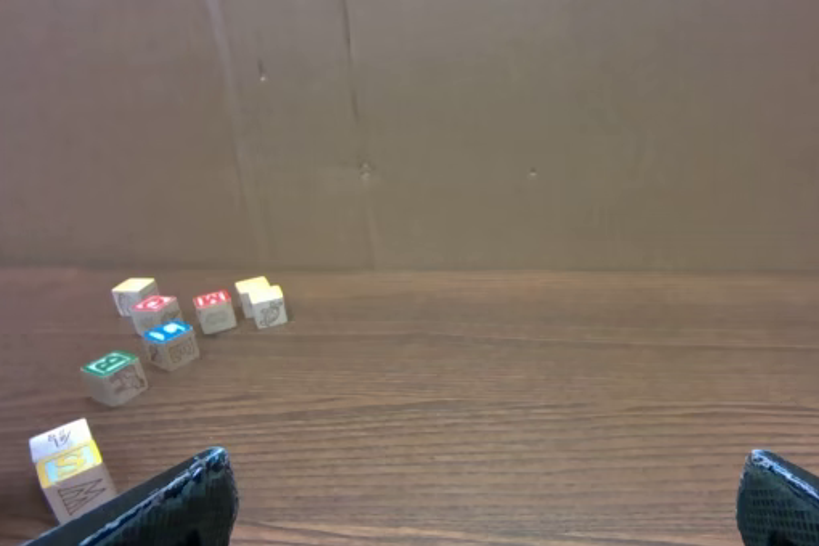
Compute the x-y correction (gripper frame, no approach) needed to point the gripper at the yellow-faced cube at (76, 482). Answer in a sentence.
The gripper should go 241 mm to the left and 160 mm down.

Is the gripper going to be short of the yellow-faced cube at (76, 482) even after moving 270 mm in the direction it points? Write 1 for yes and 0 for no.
0

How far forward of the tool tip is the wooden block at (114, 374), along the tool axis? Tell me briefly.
262 mm.

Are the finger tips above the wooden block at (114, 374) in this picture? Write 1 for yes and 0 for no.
0.

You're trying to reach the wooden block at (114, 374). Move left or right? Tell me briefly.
Hmm, left.

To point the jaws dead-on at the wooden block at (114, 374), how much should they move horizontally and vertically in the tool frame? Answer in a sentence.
The alignment correction needed for the wooden block at (114, 374) in the gripper frame is 288 mm to the left and 157 mm down.

